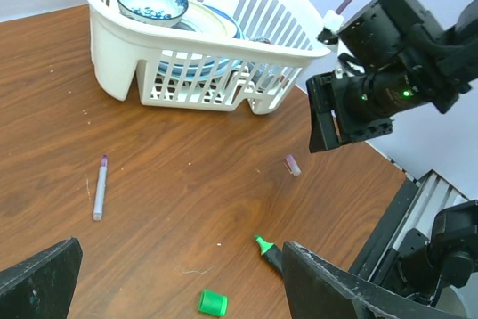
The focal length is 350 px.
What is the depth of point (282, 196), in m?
0.56
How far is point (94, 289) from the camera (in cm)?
39.7
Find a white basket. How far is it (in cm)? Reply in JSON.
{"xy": [267, 5], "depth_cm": 69.7}
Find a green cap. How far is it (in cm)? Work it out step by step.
Pixel: (212, 303)
Edges: (200, 299), (226, 306)
Size in the image = sqrt((226 - 200)**2 + (306 - 299)**2) = 27 px
True size ~ 3.3 cm
Distance from the camera = focal length * true size / size in the image = 350 * 3.3 / 27 = 42.8 cm
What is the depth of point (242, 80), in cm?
57.0
